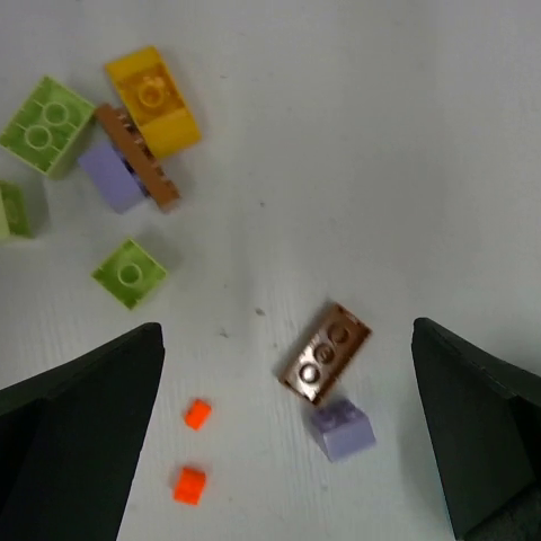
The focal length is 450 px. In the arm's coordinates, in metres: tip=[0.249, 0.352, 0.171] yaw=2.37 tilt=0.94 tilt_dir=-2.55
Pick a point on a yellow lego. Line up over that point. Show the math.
Yellow lego: pixel (141, 78)
Where the gripper would land: (237, 311)
Gap right in the picture ≈ -0.057 m
Gap up in the picture ≈ 0.138 m
Picture right, in the arm's axes = (cos(yaw), sin(yaw)) = (cos(2.37), sin(2.37)) = (-0.717, 0.697)
Picture up, in the arm's axes = (-sin(yaw), cos(yaw)) = (-0.697, -0.717)
Move = gap right × picture right + gap up × picture up = -0.057 × (-0.717, 0.697) + 0.138 × (-0.697, -0.717) = (-0.055, -0.139) m
Goal = tip + move = (0.249, 0.352) + (-0.055, -0.139) = (0.194, 0.213) m
Distance to move = √((-0.055)² + (-0.139)²) = 0.149 m
Lined up before moving (within 0.02 m)? 0.149 ≥ 0.02, so no
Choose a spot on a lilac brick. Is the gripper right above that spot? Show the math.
Lilac brick: pixel (342, 431)
Where the gripper would land: (237, 311)
Gap right in the picture ≈ 0.061 m
Gap up in the picture ≈ -0.074 m
Picture right, in the arm's axes = (cos(yaw), sin(yaw)) = (cos(2.37), sin(2.37)) = (-0.717, 0.697)
Picture up, in the arm's axes = (-sin(yaw), cos(yaw)) = (-0.697, -0.717)
Move = gap right × picture right + gap up × picture up = 0.061 × (-0.717, 0.697) + (-0.074) × (-0.697, -0.717) = (0.008, 0.096) m
Goal = tip + move = (0.249, 0.352) + (0.008, 0.096) = (0.257, 0.448) m
Distance to move = √(0.008² + 0.096²) = 0.096 m
Lined up (within 0.02 m)? 0.096 ≥ 0.02, so no
